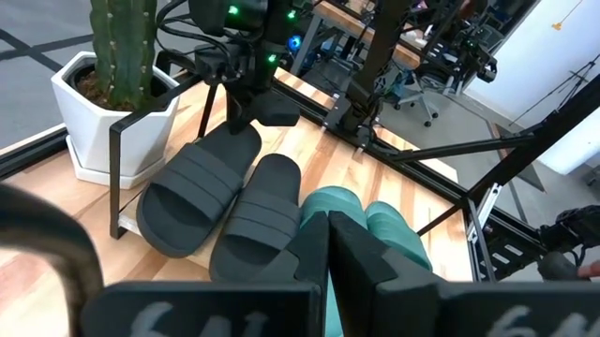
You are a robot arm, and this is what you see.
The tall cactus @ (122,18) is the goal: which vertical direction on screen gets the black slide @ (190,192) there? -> Up.
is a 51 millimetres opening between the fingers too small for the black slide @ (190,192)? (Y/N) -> Y.
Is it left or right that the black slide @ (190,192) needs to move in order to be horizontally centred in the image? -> Right.
